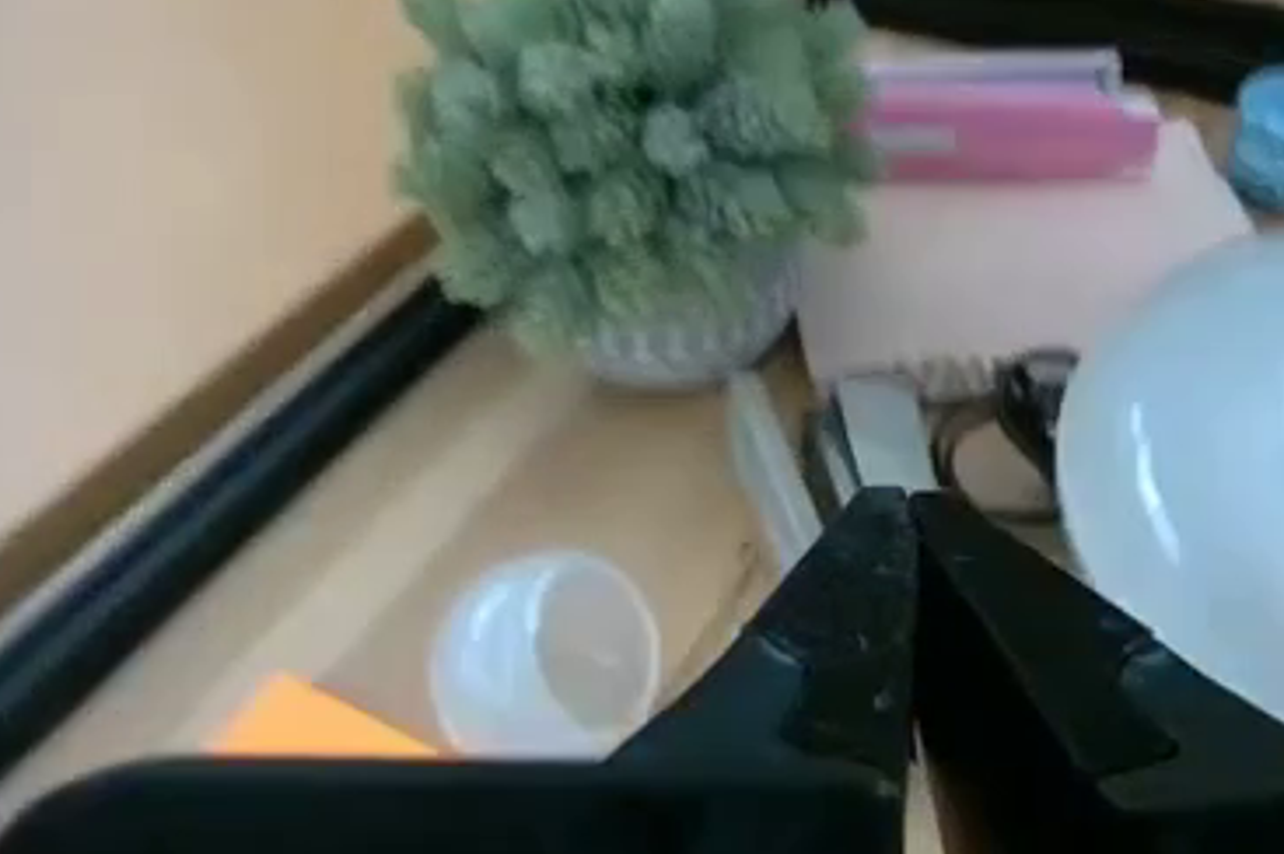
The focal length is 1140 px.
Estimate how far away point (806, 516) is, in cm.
33.1
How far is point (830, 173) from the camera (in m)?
0.330
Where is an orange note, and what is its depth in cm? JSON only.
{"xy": [295, 719], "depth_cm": 29.4}
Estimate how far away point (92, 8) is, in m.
0.645
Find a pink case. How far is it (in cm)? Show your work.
Position in the image: (949, 134)
Endpoints: (1011, 85), (1011, 180)
Apparent size = 180 - 85 = 95 px
Real size: about 3.7 cm
Depth = focal length * real size / apparent size = 1140 * 3.7 / 95 = 44.4 cm
